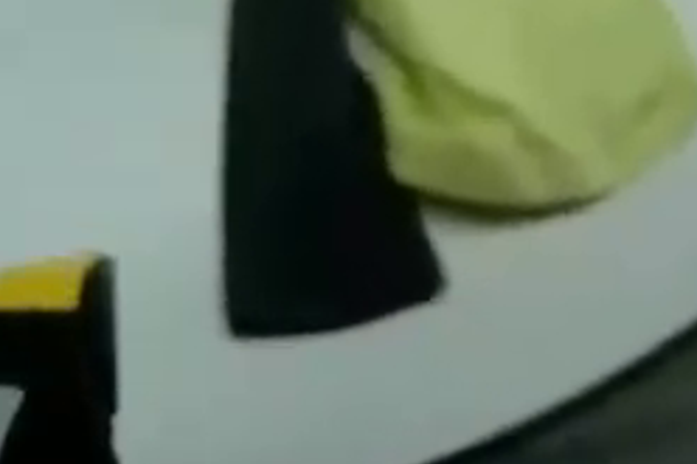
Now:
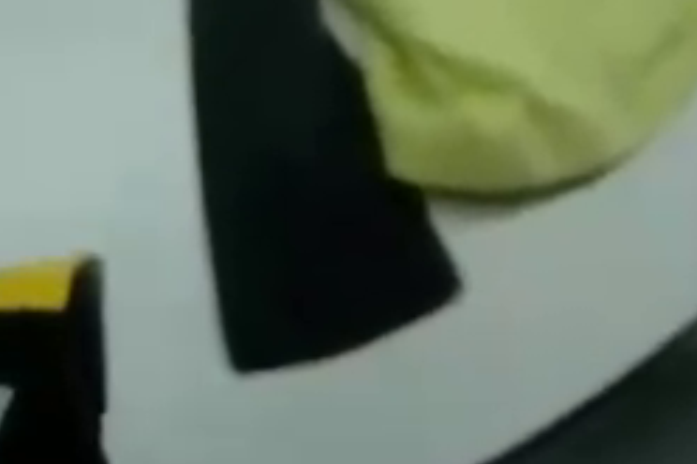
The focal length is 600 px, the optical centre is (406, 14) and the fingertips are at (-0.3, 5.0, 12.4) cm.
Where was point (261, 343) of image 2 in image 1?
[261, 312]
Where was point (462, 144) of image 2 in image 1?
[459, 157]
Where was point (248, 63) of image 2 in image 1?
[278, 72]
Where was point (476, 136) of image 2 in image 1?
[472, 151]
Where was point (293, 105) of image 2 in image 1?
[314, 113]
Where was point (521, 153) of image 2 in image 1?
[511, 172]
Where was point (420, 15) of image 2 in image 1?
[431, 45]
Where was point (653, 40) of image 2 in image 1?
[636, 97]
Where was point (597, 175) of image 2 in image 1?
[577, 206]
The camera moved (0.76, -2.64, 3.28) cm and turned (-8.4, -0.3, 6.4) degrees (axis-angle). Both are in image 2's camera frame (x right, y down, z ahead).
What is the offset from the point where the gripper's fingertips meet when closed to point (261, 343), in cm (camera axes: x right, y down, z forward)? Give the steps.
Same point in image 1: (261, 312)
Lens distortion: noticeable, but triangulation still works here
With the camera's turn undone = (261, 312) rotated by (8.4, 0.3, -6.4) degrees = (300, 222)
Parallax in y = 222 - 343 = -121 px
Pixels from centre = 222 - 14 = 208 px
Depth = (focal length × move down - pixels from centre × move ahead) / parallax = (600 × (-2.64) - 208 × 3.28) / (-121) = (-1584 - 682.24) / (-121) = -2266.24 / (-121) = 18.7 cm
Right of the camera ≈ -5.2 cm
Down from the camera ≈ 11.8 cm
From the fingertips = (right, down, depth) - fingertips = (-5.2, 11.8, 18.7) - (-0.3, 5.0, 12.4) = (-4.9, 6.8, 6.3) cm
Is that point where the fingertips would close? no
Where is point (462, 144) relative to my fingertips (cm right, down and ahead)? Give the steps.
Same point in image 1: (459, 157)
Lens distortion: small
With the camera's turn undone = (459, 157) rotated by (8.4, 0.3, -6.4) degrees = (471, 60)
Parallax in y = 60 - 144 = -84 px
Pixels from centre = 60 - 14 = 46 px
Depth = (focal length × move down - pixels from centre × move ahead) / parallax = (600 × (-2.64) - 46 × 3.28) / (-84) = (-1584 - 150.88) / (-84) = -1734.88 / (-84) = 20.7 cm
Right of the camera ≈ 2.0 cm
Down from the camera ≈ 4.6 cm
From the fingertips = (right, down, depth) - fingertips = (2.0, 4.6, 20.7) - (-0.3, 5.0, 12.4) = (2.3, -0.4, 8.3) cm
Is that point where the fingertips would close? no
